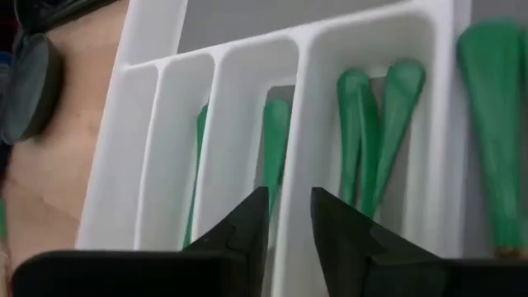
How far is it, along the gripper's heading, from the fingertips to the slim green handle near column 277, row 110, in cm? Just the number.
7.9
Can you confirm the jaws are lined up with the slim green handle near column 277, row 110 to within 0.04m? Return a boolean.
true
